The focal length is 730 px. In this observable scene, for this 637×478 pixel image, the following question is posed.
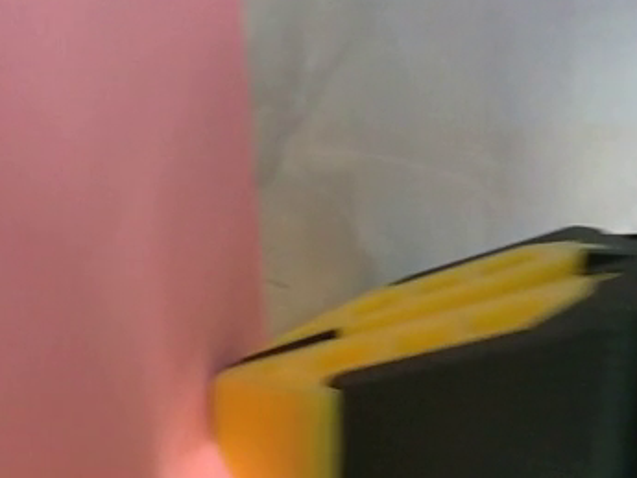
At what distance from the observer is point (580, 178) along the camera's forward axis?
20.4 cm

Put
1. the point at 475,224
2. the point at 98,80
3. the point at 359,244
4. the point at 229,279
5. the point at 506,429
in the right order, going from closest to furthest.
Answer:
the point at 506,429
the point at 98,80
the point at 229,279
the point at 359,244
the point at 475,224

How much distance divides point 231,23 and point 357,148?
36mm

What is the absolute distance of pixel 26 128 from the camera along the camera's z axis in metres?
0.099

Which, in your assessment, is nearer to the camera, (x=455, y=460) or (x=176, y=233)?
(x=455, y=460)

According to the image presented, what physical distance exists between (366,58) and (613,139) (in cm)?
10.1

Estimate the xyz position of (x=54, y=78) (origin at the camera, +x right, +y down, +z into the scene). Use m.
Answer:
(-0.037, -0.023, 0.101)

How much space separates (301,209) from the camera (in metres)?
0.136

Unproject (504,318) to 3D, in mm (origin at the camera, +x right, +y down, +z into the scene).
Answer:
(24, 10, 95)

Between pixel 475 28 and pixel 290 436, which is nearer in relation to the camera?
pixel 290 436

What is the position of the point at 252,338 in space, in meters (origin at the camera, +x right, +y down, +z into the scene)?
(-0.012, 0.018, 0.132)

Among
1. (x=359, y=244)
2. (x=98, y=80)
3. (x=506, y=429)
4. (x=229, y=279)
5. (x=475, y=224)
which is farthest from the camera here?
(x=475, y=224)

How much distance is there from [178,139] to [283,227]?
2.7cm

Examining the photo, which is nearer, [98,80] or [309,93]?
[98,80]

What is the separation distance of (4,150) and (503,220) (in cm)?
12.2

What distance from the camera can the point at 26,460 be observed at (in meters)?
0.104

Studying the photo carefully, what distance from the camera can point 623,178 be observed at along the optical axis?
0.220 metres

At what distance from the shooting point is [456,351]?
0.286 feet

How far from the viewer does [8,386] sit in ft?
0.330

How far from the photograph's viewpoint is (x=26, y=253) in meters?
0.101

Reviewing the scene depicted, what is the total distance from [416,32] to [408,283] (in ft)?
0.169

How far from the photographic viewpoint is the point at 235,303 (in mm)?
128

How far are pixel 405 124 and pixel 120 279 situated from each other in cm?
7.0
